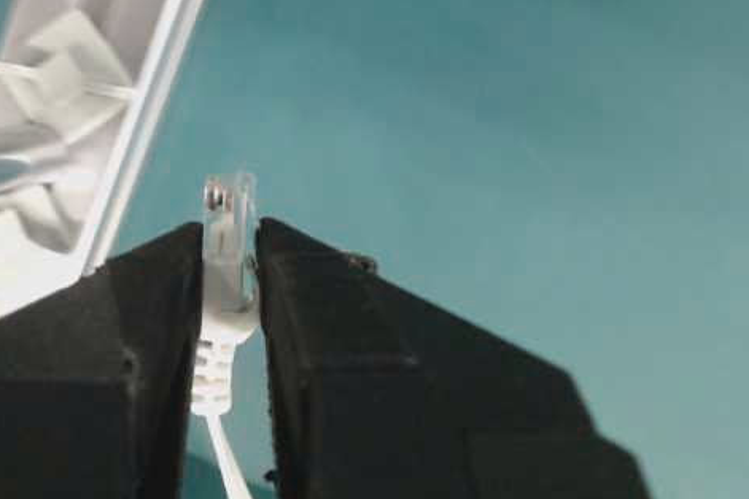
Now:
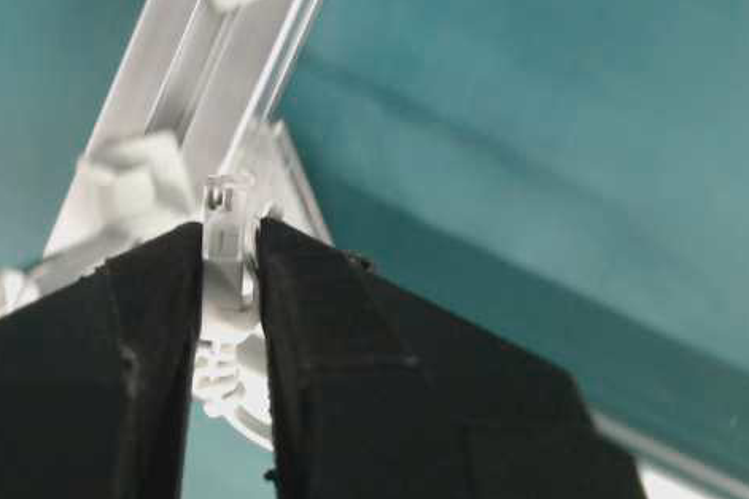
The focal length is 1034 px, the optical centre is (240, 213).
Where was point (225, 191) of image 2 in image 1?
moved
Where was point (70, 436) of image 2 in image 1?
on the gripper
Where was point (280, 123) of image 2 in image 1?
hidden
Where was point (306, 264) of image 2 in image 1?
on the gripper
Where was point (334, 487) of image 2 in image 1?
on the gripper
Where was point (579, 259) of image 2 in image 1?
out of view
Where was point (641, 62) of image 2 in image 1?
hidden
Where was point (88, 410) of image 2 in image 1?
on the gripper
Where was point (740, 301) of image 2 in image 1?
out of view
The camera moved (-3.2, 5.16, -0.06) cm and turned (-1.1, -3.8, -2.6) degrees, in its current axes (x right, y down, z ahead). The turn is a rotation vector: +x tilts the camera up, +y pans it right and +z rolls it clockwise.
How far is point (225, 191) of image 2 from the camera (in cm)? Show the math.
Match in image 1: it moved, so can't triangulate
Estimated depth ≈ 15.9 cm
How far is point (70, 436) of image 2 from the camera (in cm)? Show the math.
Match in image 1: it moves with the camera, so can't triangulate
Estimated depth ≈ 7.6 cm
